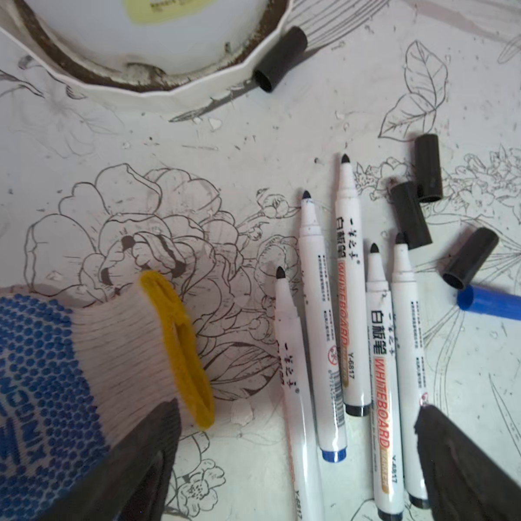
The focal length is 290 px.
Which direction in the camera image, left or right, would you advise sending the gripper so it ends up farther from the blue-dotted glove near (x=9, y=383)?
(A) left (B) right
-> (B)
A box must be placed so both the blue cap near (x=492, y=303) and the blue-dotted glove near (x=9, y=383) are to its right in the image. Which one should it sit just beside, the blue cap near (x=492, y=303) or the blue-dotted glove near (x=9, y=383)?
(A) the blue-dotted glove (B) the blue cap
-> (A)
